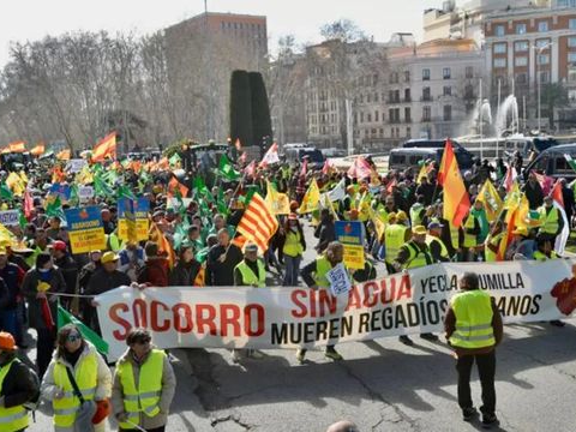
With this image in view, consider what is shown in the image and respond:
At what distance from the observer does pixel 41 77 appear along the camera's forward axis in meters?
69.4

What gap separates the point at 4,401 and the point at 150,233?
6146 mm

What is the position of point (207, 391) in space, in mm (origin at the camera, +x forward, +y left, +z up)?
(8245, 877, -1903)

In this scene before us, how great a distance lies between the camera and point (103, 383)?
19.2 feet

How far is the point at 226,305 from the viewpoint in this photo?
28.9 feet

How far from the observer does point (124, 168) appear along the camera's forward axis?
33.0 meters

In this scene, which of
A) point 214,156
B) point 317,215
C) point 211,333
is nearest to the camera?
point 211,333

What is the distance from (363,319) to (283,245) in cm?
466

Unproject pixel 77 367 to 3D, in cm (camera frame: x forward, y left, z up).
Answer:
(573, 158, -114)

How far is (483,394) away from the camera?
6930 mm

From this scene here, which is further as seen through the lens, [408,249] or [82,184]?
[82,184]

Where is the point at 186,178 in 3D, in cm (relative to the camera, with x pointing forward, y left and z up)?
(3346, 445, 166)

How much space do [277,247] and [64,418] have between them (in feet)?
32.3

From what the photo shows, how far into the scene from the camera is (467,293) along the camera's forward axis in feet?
22.9

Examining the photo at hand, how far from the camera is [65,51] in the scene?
72300 millimetres

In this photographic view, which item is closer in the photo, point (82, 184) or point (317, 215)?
point (317, 215)

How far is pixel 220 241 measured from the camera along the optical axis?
34.6 feet

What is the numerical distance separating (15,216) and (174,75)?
190 ft

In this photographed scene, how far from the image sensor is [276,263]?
14.9 m

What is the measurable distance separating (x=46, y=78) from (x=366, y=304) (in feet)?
213

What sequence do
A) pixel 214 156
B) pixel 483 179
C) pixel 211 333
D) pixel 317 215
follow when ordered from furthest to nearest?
pixel 214 156 > pixel 483 179 > pixel 317 215 > pixel 211 333

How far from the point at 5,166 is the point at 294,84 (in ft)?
119

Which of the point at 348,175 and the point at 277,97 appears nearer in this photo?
the point at 348,175
